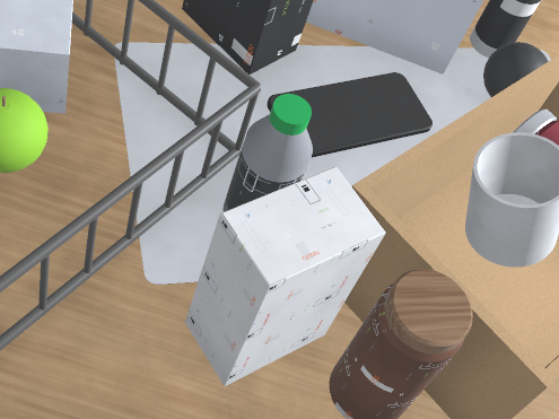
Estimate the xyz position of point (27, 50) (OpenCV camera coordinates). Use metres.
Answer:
(-0.204, -0.129, 0.749)

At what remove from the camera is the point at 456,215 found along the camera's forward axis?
85.4 cm

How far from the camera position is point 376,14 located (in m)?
0.923

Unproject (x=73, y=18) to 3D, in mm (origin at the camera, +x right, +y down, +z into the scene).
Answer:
(-194, -180, 872)

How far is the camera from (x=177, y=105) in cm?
84.4

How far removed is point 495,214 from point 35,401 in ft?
1.235

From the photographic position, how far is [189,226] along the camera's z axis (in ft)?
2.567

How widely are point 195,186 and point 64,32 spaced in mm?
169

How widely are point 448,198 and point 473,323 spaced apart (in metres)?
0.224

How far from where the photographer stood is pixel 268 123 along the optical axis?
2.310 feet

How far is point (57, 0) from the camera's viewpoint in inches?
30.97

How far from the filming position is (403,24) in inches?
36.36

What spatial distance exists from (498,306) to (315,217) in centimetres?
26.2

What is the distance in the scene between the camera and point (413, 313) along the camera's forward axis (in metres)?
0.608
